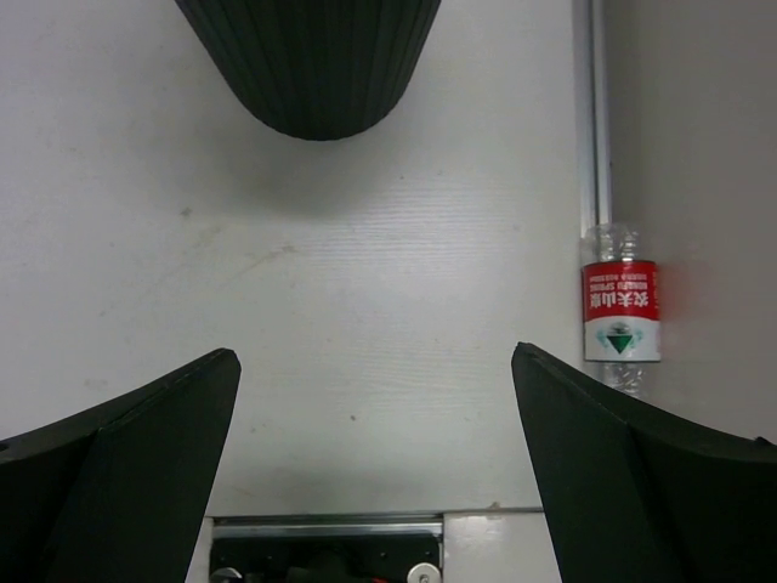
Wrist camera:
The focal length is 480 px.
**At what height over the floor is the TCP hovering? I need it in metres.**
0.29 m.

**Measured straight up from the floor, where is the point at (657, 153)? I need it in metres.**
0.04 m.

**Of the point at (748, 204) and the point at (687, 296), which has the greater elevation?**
The point at (748, 204).

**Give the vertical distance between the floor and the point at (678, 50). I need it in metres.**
0.07 m.

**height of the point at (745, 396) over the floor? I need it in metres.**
0.12 m.

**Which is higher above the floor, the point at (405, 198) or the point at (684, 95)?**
The point at (684, 95).

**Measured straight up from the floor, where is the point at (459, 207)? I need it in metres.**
0.00 m.

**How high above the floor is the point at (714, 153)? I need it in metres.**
0.10 m.

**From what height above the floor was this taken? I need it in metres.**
0.44 m.

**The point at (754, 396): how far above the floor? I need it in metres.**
0.12 m.

